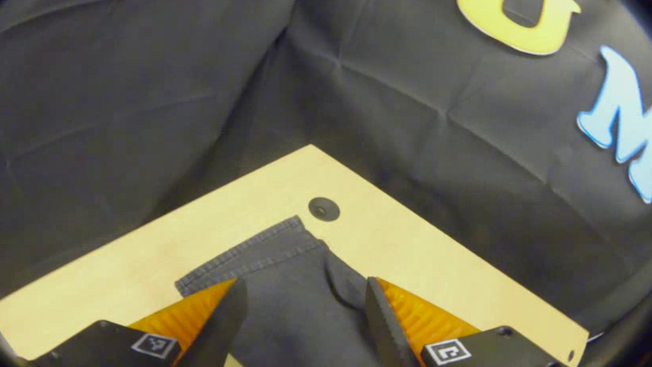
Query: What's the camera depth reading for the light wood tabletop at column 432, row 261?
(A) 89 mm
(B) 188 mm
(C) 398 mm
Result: (C) 398 mm
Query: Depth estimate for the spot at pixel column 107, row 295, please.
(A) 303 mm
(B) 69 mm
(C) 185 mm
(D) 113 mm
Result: (C) 185 mm
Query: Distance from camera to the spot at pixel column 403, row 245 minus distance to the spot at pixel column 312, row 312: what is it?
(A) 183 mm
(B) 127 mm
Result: (B) 127 mm
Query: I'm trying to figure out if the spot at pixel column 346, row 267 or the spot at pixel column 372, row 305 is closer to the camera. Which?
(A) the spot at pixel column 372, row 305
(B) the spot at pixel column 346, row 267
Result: (A) the spot at pixel column 372, row 305
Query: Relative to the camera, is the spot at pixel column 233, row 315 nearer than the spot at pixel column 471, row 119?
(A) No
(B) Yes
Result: (B) Yes
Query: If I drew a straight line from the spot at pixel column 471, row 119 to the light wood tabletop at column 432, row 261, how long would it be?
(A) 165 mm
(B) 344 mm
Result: (B) 344 mm
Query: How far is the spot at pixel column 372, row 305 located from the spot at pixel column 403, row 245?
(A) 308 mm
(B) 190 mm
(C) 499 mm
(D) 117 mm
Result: (A) 308 mm
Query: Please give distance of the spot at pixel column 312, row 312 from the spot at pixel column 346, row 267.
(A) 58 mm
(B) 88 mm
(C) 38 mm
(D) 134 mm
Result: (B) 88 mm
